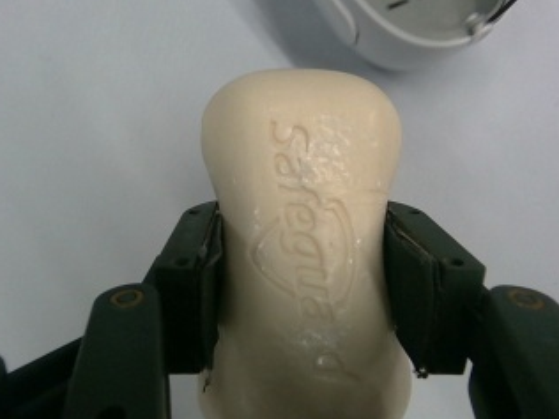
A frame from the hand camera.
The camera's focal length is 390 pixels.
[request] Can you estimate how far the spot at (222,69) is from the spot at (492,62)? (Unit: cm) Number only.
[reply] 14.0
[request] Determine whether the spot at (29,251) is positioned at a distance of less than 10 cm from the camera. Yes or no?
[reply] no
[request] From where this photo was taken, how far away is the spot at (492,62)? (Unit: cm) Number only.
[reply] 20.2
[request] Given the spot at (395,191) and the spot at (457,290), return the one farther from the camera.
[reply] spot at (395,191)
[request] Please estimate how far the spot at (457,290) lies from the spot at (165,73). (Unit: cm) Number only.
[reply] 17.1
